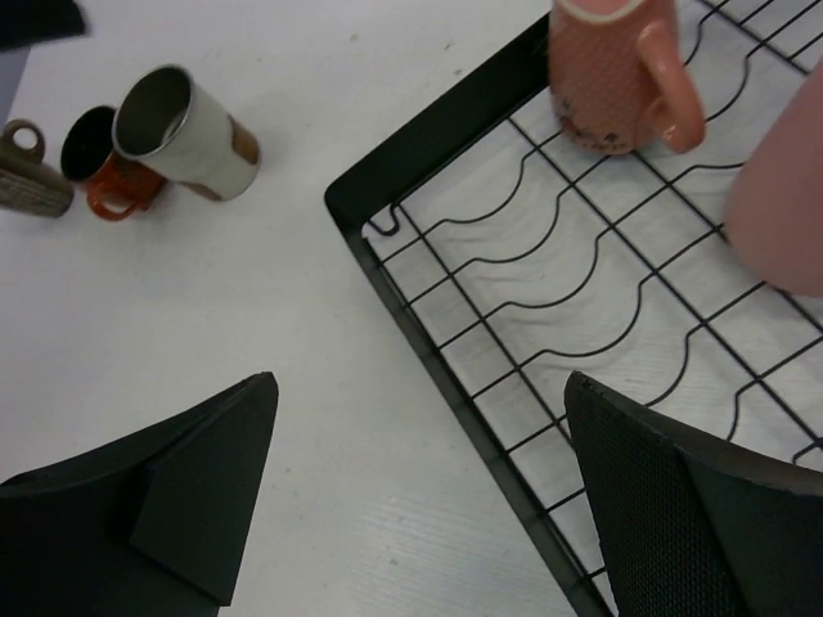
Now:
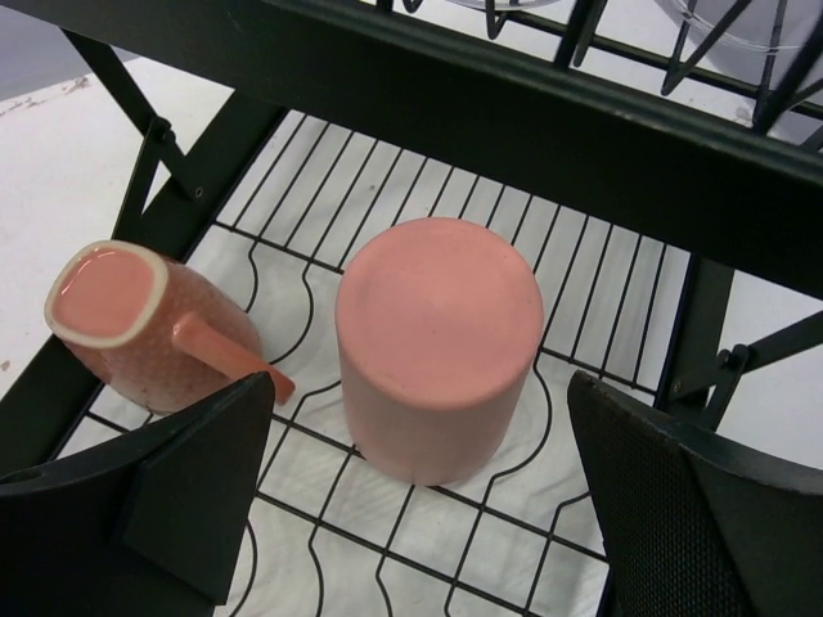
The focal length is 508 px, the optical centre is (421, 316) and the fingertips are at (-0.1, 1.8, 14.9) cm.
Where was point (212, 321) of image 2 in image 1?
[672, 40]
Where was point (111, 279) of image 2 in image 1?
out of view
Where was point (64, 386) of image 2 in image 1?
[500, 89]
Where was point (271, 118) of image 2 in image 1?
out of view
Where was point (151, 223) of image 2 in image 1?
out of view
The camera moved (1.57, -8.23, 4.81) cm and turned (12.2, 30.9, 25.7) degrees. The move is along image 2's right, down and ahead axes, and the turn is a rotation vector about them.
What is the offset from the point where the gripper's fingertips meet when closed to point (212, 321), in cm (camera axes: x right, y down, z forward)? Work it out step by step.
Match in image 1: (672, 40)
Lens distortion: small
With the camera's turn undone = (672, 40) rotated by (-12.2, -30.9, -25.7) degrees = (279, 164)
Shift in y = 164 - 321 = -157 px
Pixels from centre = 164 - 316 = -152 px
Depth = (focal length × move down - pixels from centre × move ahead) / shift = (508 × (-8.23) - (-152) × 4.81) / (-157) = (-4180.84 - (-731.12)) / (-157) = -3449.72 / (-157) = 22.0 cm
Right of the camera = (x - centre x) × depth / focal length = (212 - 421) × 22.0 / 508 = -9.1 cm
Down from the camera = (y - centre y) × depth / focal length = (321 - 316) × 22.0 / 508 = 0.2 cm
Offset = (right, down, depth) - fingertips = (-9.1, 0.2, 22.0) - (-0.1, 1.8, 14.9) = (-9.0, -1.6, 7.1) cm
If I closed now, would that point be between the fingertips? no
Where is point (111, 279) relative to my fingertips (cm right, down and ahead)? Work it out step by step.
Match in image 1: out of view, so can't triangulate
Estimated depth ≈ 19.2 cm
Right of the camera ≈ -11.9 cm
Down from the camera ≈ -1.4 cm
Offset = (right, down, depth) - fingertips = (-11.9, -1.4, 19.2) - (-0.1, 1.8, 14.9) = (-11.8, -3.2, 4.3) cm
If I closed now, would that point be between the fingertips? no
